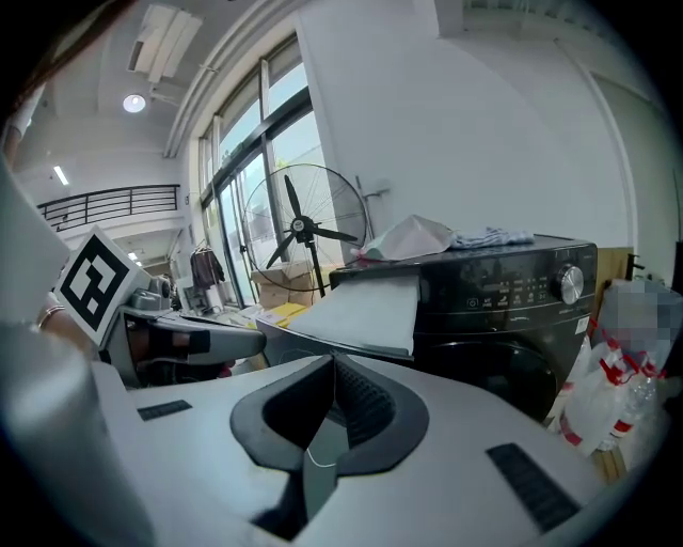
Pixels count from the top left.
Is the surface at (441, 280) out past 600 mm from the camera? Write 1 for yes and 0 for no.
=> 0
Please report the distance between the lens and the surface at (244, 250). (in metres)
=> 2.184 m
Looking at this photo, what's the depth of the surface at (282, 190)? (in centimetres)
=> 163.5 cm
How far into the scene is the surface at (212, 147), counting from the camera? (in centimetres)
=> 211.6 cm
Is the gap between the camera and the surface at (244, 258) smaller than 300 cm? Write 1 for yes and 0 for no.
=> 1
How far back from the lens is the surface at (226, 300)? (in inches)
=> 119.9 in
